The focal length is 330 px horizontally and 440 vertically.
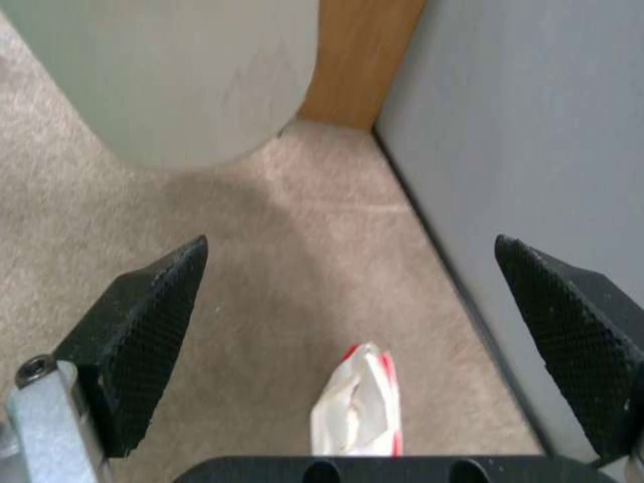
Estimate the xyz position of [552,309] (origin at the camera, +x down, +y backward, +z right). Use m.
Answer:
(0.015, -0.091, 0.065)

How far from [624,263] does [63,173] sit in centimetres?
56.2

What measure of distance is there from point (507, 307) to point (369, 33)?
1.328ft

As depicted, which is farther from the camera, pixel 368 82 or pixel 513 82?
pixel 368 82

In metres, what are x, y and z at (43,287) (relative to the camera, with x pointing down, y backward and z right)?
(0.030, -0.277, -0.242)

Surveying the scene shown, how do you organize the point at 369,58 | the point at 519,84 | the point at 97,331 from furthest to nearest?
the point at 369,58, the point at 519,84, the point at 97,331

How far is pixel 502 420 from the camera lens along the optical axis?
0.399m

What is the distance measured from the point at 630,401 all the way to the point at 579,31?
369mm

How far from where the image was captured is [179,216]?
0.366m

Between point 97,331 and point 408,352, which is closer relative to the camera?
point 97,331

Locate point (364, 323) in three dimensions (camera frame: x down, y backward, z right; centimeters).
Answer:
(7.6, -39.7, 5.1)

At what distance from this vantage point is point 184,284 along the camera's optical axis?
0.099 meters

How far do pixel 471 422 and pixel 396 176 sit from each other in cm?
33.0

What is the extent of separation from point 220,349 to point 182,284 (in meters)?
0.231

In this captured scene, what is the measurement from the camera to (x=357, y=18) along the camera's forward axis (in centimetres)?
55.9

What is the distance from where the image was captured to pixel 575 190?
335 mm

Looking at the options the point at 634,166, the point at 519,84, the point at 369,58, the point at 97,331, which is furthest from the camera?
the point at 369,58

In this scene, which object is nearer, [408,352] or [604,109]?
[604,109]

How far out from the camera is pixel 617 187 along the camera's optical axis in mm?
304

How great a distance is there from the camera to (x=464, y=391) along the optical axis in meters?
0.401

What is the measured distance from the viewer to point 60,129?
0.362m

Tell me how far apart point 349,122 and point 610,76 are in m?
0.416

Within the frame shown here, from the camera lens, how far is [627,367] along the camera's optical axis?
0.069m
